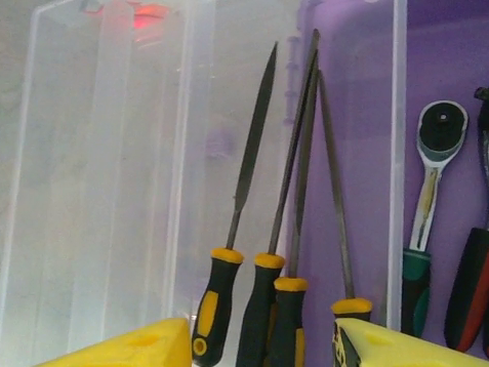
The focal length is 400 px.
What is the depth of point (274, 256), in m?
0.192
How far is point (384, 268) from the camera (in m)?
0.248
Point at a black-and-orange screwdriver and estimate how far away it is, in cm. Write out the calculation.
Pixel: (212, 320)
Endpoints: (202, 366), (273, 49)
Span in the image = sqrt((273 - 202)^2 + (366 - 49)^2) = 325 px
Physical span ≈ 17.1 cm
Depth = focal length * physical span / span in the image = 400 * 17.1 / 325 = 21.0 cm
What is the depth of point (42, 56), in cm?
23.7
